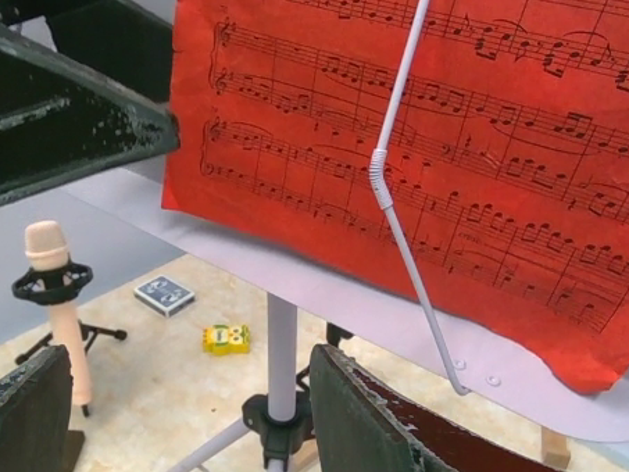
is the spot at pixel <517, 38> nearer to camera compared to the spot at pixel <128, 226>
a: Yes
b: No
=> a
i need the depth for the spot at pixel <236, 225>
a: 28.8cm
b: 44.0cm
=> a
Which one is closer up, the spot at pixel <177, 310> or the spot at pixel <574, 254>?
a: the spot at pixel <177, 310>
b: the spot at pixel <574, 254>
=> b
If I'm looking through this camera, how far away is the spot at pixel <317, 200>?
a: 66.9cm
b: 26.5cm
c: 42.1cm
d: 106.2cm
=> b
I want to know how far the spot at pixel <368, 208> is from the camera.
a: 25.7cm
b: 14.3cm
=> a
